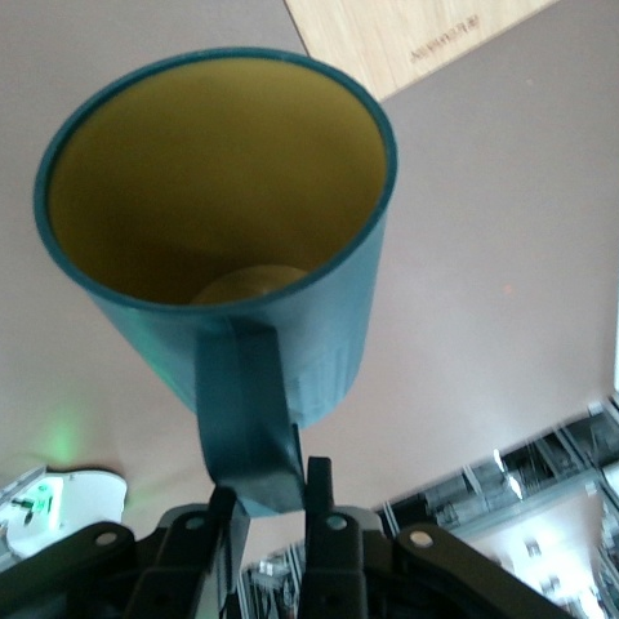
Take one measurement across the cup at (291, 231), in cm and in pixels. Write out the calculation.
Actual size ≈ 7.1 cm
Edges: (134, 346), (395, 156)
Apparent size = √((395 − 134)² + (346 − 156)²) = 323 px
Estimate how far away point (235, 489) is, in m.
0.10
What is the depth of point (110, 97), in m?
0.12
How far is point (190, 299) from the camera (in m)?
0.18
